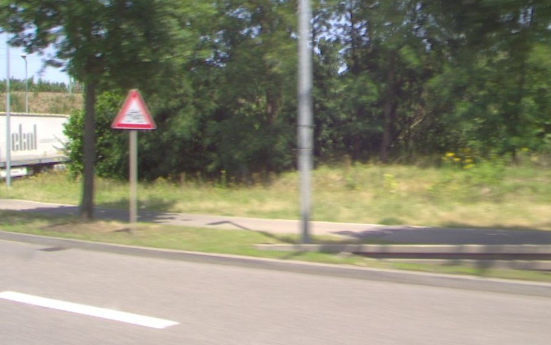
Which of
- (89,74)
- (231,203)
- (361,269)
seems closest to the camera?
(361,269)

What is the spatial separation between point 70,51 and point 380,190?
937 centimetres

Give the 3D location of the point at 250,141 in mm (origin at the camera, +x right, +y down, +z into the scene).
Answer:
(-879, -1067, 22770)

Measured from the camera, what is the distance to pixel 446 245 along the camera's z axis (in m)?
10.2

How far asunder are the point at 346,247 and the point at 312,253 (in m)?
0.56

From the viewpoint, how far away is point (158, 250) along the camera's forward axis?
10874 mm

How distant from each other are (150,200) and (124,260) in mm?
8982

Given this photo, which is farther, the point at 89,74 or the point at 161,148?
the point at 161,148

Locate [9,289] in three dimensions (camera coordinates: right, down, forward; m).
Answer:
(-3.32, 1.42, 8.18)

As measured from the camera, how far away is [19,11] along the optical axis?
1329cm

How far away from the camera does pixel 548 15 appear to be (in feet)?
24.3

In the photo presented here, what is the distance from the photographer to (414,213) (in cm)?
1445

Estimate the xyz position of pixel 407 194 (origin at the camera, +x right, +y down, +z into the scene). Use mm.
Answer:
(3932, 632, 18090)

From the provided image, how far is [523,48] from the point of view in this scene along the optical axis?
9.94 m

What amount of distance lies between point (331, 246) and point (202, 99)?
14.7m

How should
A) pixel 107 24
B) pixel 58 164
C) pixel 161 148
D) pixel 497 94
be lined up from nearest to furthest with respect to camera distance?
pixel 107 24, pixel 497 94, pixel 161 148, pixel 58 164

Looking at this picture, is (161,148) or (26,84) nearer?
(161,148)

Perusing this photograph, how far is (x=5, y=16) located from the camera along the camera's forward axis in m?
12.9

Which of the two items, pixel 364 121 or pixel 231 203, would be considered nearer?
pixel 231 203

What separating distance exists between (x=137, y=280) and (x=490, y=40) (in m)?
6.52

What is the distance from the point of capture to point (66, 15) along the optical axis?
12.8 metres

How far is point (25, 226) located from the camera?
47.8 feet

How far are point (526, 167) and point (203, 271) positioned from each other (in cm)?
1284
